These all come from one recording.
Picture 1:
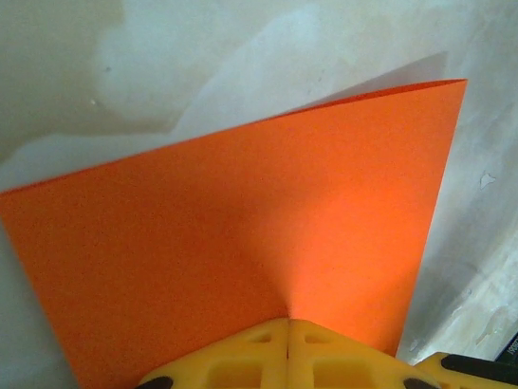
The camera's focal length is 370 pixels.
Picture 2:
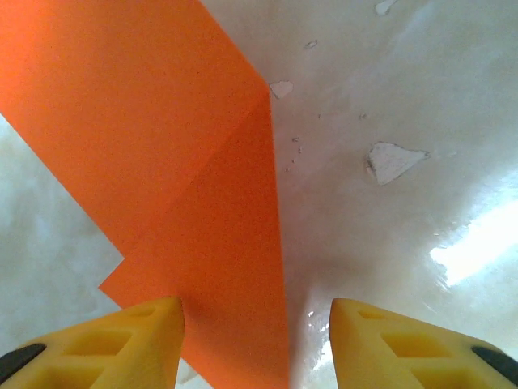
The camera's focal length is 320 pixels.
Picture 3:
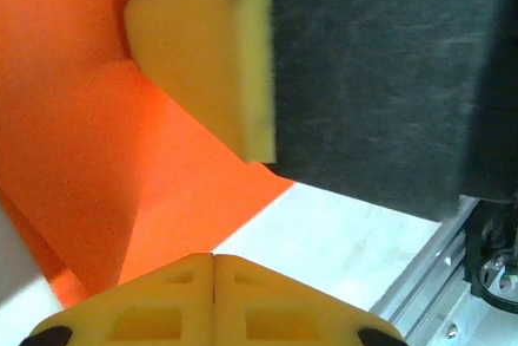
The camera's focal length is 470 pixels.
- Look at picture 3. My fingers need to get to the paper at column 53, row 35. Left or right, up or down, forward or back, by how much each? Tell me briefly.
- That's 3.1 centimeters to the left, 4.6 centimeters up and 1.6 centimeters forward.
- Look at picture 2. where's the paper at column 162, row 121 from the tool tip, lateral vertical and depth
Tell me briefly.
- About 3.6 centimeters to the left, 4.4 centimeters up and 5.3 centimeters forward.
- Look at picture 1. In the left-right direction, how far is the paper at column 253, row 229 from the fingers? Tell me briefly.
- 0.7 centimeters to the left, roughly.
